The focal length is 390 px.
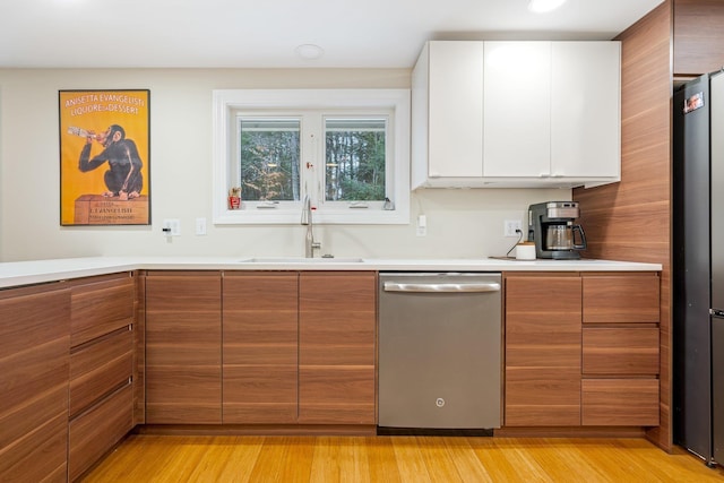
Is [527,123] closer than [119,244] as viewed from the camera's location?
Yes

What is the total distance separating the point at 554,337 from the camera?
194 centimetres

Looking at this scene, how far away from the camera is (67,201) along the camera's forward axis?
101 inches

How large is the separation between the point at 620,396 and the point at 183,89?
309 cm

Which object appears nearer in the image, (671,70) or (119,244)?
(671,70)

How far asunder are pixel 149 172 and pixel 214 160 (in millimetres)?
430

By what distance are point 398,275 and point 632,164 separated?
1.39 m

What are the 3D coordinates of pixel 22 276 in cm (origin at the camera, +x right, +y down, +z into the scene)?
(-111, 11, 127)

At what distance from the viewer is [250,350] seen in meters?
1.95

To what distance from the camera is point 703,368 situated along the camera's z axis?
1.76m

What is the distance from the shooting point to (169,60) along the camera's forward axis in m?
2.47

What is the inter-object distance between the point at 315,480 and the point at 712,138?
224 centimetres

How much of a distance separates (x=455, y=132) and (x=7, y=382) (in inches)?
84.4

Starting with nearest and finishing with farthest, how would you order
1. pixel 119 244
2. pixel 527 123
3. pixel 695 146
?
pixel 695 146 → pixel 527 123 → pixel 119 244

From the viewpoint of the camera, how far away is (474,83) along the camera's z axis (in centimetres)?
215

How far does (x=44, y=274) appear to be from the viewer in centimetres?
137

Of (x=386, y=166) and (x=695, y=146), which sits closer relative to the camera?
(x=695, y=146)

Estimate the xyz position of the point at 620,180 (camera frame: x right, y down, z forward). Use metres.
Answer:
(1.43, -0.34, 2.17)

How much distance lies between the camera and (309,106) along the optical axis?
2.66 meters

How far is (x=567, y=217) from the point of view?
2213mm

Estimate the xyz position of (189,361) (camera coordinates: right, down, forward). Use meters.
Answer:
(-0.86, 0.60, 1.95)

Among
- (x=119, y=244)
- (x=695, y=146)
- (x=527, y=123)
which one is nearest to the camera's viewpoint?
(x=695, y=146)

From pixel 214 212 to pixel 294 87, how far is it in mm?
979
